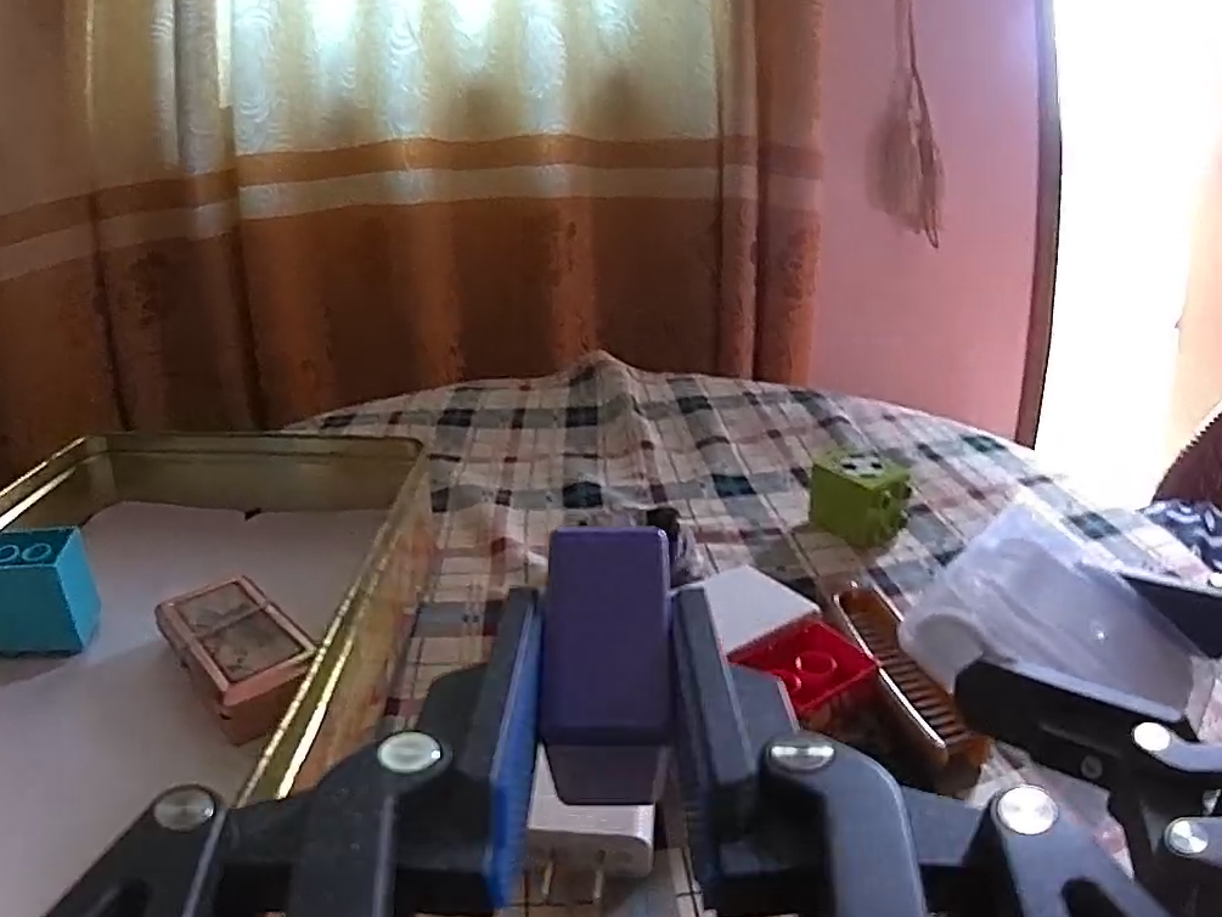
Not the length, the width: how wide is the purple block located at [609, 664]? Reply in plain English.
In reality, the purple block located at [609, 664] is 1.8 cm wide.
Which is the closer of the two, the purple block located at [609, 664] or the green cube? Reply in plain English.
Looking at the purple block located at [609, 664] and the green cube, what sits nearer the lens is the purple block.
